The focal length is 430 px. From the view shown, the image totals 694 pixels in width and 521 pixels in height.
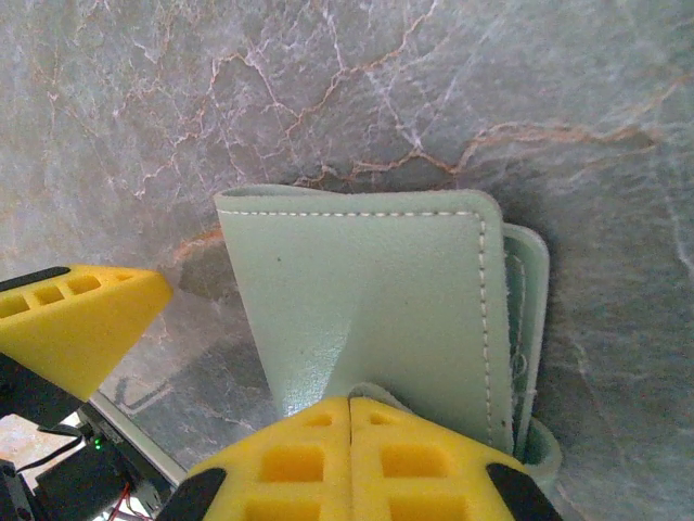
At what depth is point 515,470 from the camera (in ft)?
0.204

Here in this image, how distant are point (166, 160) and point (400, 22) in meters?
0.103

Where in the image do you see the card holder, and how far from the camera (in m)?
(369, 283), 0.083 m

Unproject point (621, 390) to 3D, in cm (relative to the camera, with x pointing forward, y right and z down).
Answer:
(7.4, 4.8, 2.3)

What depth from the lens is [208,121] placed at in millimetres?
123

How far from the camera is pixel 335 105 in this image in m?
0.091

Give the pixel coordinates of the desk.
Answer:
(163,98)

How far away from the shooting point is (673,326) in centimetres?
6.5

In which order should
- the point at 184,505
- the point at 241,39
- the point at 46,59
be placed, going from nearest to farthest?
the point at 184,505
the point at 241,39
the point at 46,59

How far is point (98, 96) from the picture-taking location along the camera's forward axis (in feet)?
0.537

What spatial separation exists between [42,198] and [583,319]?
313 mm

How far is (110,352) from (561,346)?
0.170 metres

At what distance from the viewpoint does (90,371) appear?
17.2cm

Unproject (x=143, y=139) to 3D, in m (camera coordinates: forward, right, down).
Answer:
(0.153, -0.075, -0.043)

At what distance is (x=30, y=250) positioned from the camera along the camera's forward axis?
353 mm

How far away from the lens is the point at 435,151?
8.0cm

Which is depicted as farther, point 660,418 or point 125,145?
point 125,145

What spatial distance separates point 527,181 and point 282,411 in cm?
9.5

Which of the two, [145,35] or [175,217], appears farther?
[175,217]
